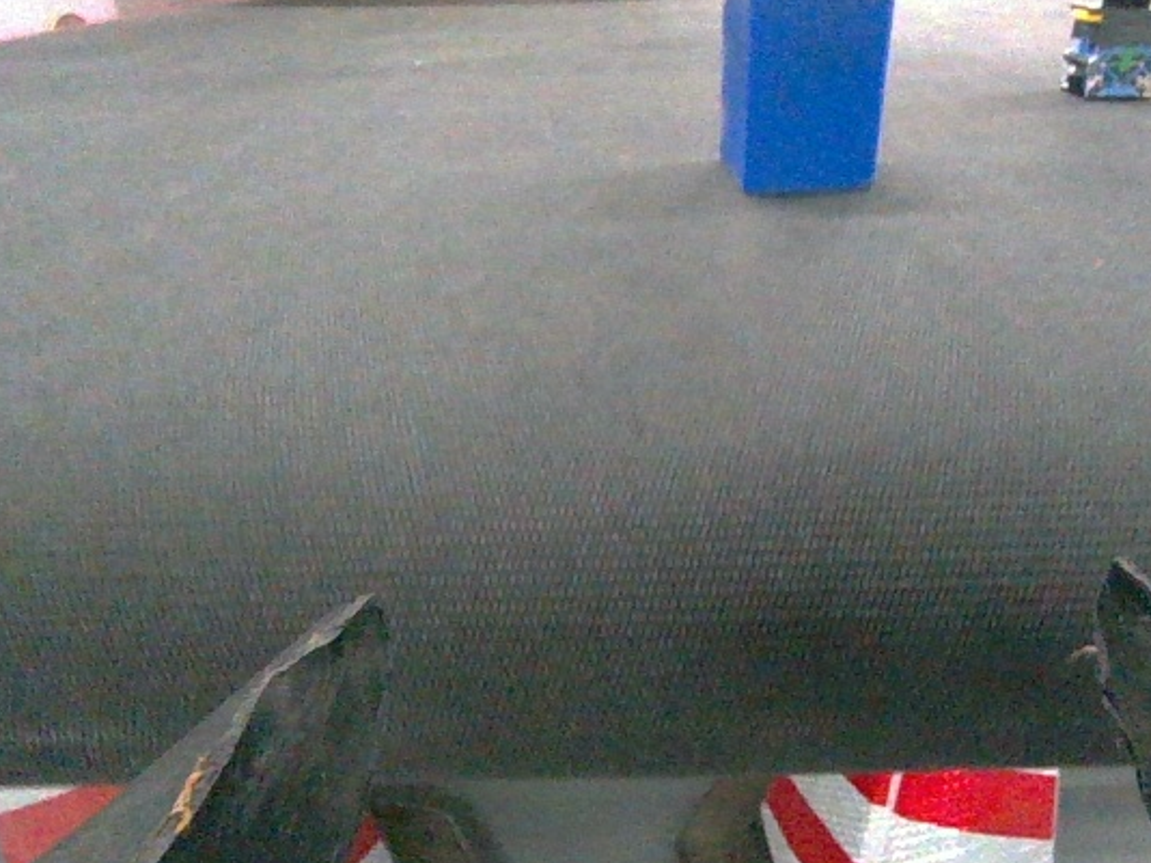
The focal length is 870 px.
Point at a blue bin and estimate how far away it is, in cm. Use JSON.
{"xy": [809, 1], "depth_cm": 26.1}
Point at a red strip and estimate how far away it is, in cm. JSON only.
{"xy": [977, 801], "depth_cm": 61.7}
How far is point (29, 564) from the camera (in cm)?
16.2
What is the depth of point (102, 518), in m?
0.166
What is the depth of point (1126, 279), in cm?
22.7
